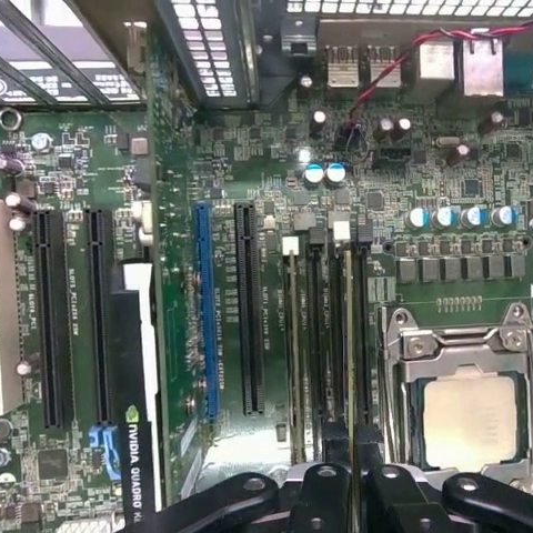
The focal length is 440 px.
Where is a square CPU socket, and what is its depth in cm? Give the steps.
Pixel: (471, 418)
Edge pixels: (423, 420), (516, 420)
Apparent size = 516 - 423 = 93 px
Actual size ≈ 4.4 cm
Depth = focal length × actual size / apparent size = 440 × 4.4 / 93 = 20.8 cm
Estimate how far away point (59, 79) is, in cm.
15.9
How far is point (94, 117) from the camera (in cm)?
18.6
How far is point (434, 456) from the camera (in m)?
0.196
